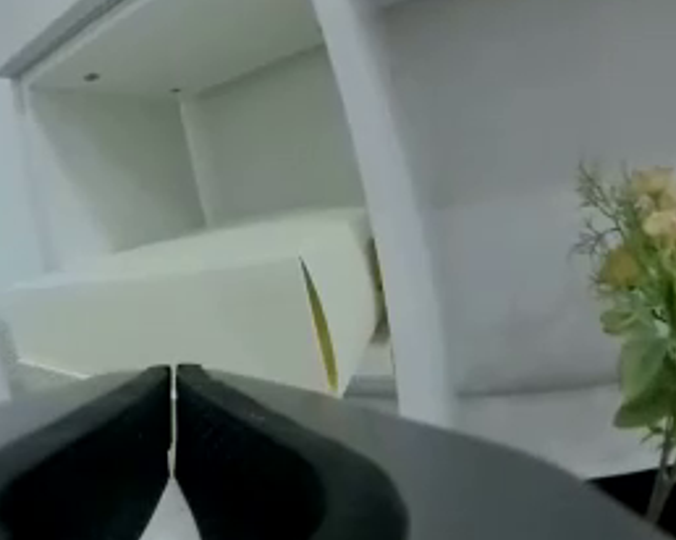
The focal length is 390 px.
Q1. Please tell me the depth of the slab @ column 187, row 294 as seen from the camera.
(1) 9.0 centimetres
(2) 15.9 centimetres
A1. (2)

Q2. Looking at this photo, is the surface at column 472, row 38 or the surface at column 226, row 349 farther from where the picture was taken?
(1) the surface at column 472, row 38
(2) the surface at column 226, row 349
A2. (1)

Q3. Would you say the surface at column 265, row 38 or the surface at column 195, row 169 is farther from the camera?
(1) the surface at column 195, row 169
(2) the surface at column 265, row 38
A3. (1)

